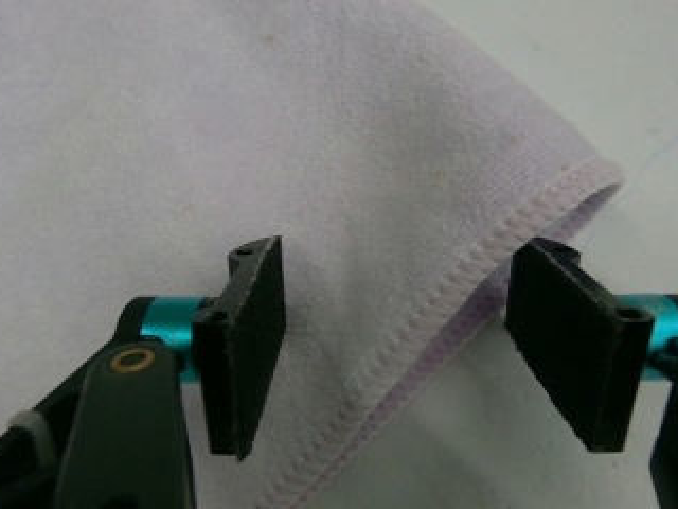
The nearer to the camera, of the spot at pixel (371, 285) and the spot at pixel (83, 166), is the spot at pixel (371, 285).
Of the two, the spot at pixel (630, 476) and the spot at pixel (490, 37), the one nearest the camera is the spot at pixel (630, 476).
From where the picture was taken, the spot at pixel (113, 187) is about 4.2 inches away.
